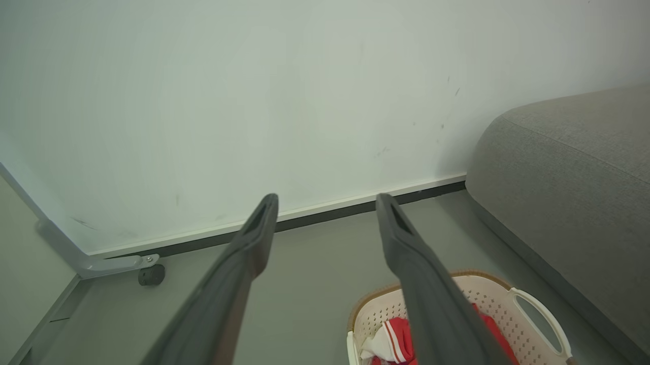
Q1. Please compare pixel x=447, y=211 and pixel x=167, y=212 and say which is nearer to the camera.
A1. pixel x=167, y=212

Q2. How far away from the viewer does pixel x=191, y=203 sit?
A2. 65.7 cm

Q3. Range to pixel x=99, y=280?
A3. 66.6 cm

